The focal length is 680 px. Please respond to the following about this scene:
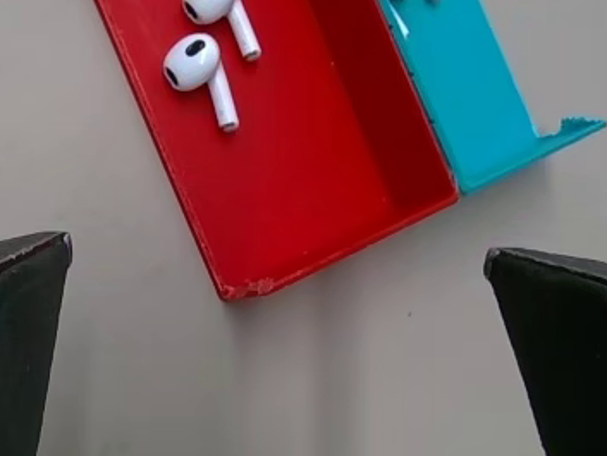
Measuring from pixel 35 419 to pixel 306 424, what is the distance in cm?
13.1

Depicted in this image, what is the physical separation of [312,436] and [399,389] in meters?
0.034

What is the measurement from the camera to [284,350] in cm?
20.7

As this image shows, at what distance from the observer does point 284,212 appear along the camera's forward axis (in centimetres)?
21.4

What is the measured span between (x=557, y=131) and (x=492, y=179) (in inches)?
2.93

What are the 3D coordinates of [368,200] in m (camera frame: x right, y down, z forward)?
(0.021, -0.009, 0.229)

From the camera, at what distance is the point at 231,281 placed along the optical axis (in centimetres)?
20.1

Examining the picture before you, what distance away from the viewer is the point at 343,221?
0.223 meters

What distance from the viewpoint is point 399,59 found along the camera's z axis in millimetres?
210

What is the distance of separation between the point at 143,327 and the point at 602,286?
0.137 metres

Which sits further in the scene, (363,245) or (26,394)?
(363,245)

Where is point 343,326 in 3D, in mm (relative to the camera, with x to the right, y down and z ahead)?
(12, 31, 217)

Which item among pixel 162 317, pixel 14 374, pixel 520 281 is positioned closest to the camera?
pixel 14 374

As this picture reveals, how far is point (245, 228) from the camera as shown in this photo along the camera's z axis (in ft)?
0.678

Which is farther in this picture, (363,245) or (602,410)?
(363,245)

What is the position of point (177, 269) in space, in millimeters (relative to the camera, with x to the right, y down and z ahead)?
(-37, 12, 196)

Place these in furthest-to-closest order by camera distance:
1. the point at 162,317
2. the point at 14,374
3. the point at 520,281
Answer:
the point at 162,317, the point at 520,281, the point at 14,374

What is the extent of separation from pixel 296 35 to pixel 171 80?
50mm

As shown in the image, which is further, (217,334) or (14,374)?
(217,334)

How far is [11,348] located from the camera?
0.241 feet

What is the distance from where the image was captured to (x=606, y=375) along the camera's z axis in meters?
0.079

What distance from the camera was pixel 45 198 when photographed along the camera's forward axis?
18.2 cm
